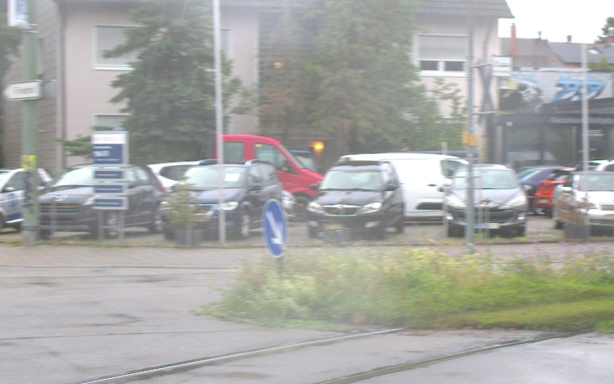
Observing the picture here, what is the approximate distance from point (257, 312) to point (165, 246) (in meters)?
13.2

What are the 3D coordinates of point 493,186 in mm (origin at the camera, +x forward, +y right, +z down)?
(29873, 3818, -113)

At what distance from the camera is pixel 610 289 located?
54.2ft

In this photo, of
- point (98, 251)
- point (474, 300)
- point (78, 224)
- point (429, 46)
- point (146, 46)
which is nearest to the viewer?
point (474, 300)

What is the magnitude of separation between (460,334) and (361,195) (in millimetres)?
16689

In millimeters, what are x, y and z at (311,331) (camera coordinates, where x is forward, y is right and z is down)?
(13250, 40, 1261)

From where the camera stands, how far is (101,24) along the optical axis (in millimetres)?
46970

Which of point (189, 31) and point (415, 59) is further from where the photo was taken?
point (415, 59)

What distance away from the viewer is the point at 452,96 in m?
47.6

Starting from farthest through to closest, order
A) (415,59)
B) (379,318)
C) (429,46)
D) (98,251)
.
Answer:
(429,46), (415,59), (98,251), (379,318)

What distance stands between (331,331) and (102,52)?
114 ft

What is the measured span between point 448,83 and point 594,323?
37.9m

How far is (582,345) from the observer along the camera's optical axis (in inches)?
483

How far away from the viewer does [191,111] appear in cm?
4207

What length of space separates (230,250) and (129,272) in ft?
19.2

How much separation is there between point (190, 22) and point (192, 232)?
15.0 m

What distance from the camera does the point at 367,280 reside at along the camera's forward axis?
583 inches

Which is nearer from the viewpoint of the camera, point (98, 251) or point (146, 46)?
point (98, 251)

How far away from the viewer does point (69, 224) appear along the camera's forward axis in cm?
2977

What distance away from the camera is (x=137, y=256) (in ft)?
82.9

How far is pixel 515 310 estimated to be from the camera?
14.3 m

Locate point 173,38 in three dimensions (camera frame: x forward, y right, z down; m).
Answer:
(42.51, -3.92, -4.46)
